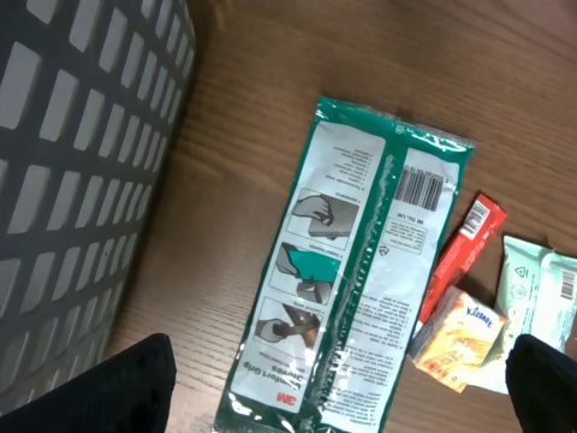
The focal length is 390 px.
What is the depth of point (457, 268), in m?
0.340
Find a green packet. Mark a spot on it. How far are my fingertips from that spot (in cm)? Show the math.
Where the fingertips would meet: at (336, 355), depth ≈ 9.5 cm
Green packet: at (378, 181), depth ≈ 32.6 cm
Ahead = object depth - fingertip depth = 32.6 - 9.5 = 23.1 cm
Right of the fingertips ≈ 3.3 cm
Down from the fingertips ≈ -6.3 cm
Distance = √(ahead² + right² + down²) = √(23.1² + 3.3² + (-6.3)²) = 24.2 cm
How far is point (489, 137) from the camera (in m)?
0.354
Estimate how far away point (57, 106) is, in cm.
14.1
